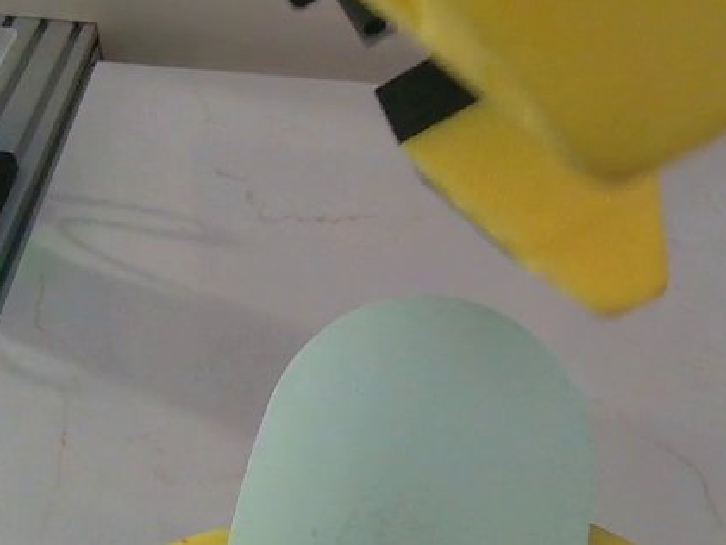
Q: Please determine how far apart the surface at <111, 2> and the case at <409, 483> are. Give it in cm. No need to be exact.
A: 67 cm.
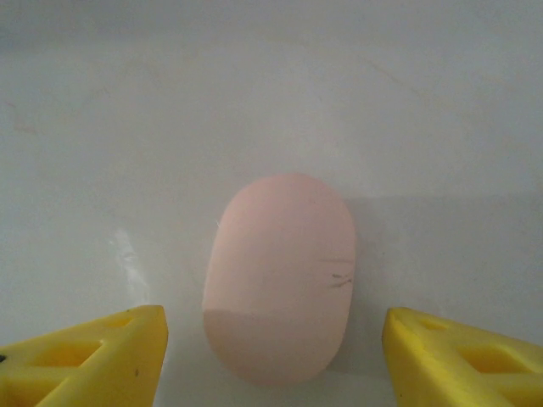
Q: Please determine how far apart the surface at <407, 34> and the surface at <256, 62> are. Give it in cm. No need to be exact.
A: 6 cm.
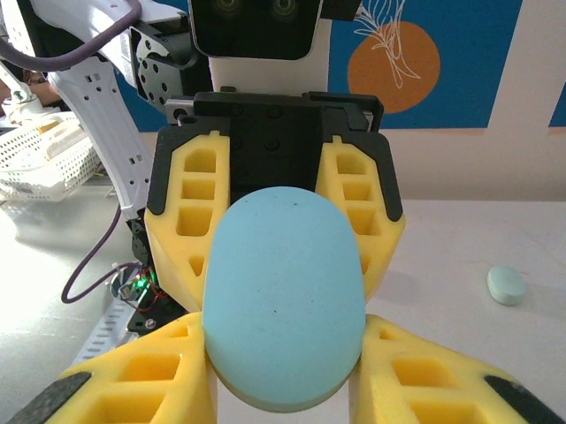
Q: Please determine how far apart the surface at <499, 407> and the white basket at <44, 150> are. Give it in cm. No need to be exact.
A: 96 cm.
